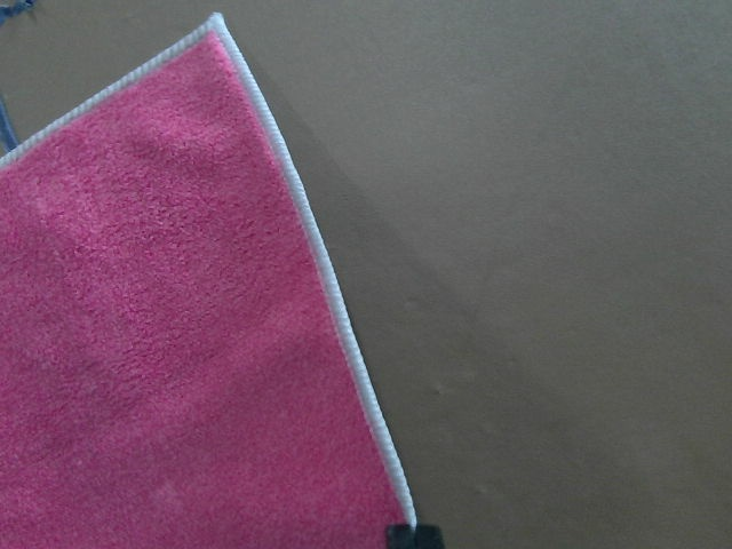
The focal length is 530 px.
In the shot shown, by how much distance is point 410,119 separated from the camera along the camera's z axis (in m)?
0.22

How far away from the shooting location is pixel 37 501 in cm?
23.9

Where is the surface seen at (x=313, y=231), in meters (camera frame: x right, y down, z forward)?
(-0.022, -0.017, 0.220)

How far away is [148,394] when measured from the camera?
23.2 cm

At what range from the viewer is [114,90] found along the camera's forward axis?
0.25 m

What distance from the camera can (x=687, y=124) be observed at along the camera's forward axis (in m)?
0.20

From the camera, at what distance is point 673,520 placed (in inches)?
7.49

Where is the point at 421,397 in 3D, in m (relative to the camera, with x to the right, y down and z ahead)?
(0.021, 0.050, 0.210)

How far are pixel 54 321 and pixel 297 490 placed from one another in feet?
0.45

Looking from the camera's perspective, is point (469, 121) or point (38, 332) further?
point (38, 332)

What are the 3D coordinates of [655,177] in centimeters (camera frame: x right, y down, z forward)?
(10.8, -3.6, 19.8)

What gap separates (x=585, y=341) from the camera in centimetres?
20.0

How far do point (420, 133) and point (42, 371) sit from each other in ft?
0.66

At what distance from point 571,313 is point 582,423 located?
4.1 cm

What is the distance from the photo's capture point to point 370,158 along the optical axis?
0.22 m

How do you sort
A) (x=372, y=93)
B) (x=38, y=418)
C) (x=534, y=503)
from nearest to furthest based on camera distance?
(x=534, y=503) < (x=372, y=93) < (x=38, y=418)

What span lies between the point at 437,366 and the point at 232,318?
0.09 meters

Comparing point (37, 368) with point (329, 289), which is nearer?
point (329, 289)

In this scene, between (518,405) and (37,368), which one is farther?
(37,368)

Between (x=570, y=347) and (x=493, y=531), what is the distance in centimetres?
7.6

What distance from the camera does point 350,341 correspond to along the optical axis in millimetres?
214

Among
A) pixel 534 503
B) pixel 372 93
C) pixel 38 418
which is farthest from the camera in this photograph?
pixel 38 418

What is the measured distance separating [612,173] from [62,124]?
246 mm
